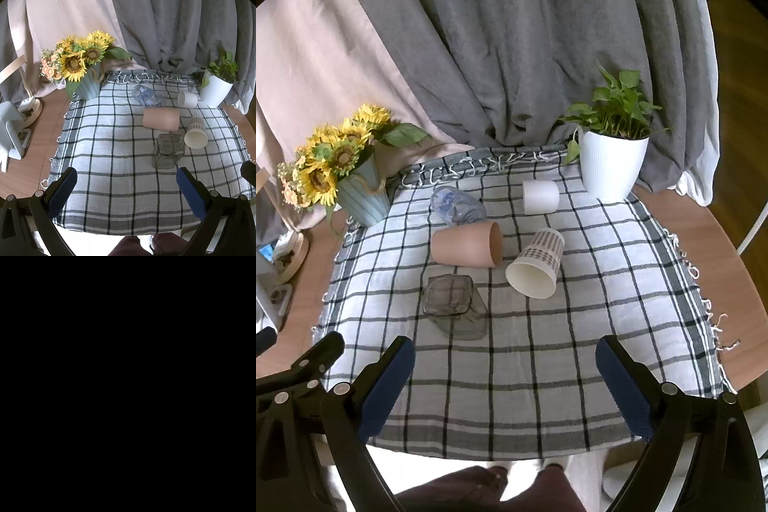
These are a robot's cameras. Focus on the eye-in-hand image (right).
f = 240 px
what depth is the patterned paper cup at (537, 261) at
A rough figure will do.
32 cm.

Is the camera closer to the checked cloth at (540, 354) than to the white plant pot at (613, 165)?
Yes.

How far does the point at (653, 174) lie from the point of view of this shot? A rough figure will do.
47 cm.

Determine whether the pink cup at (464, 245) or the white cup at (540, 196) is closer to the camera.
The pink cup.

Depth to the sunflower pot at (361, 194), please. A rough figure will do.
44 cm.

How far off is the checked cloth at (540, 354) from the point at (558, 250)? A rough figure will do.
15 cm.

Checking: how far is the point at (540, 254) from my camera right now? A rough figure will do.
33 cm.

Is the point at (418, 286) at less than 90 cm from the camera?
Yes.

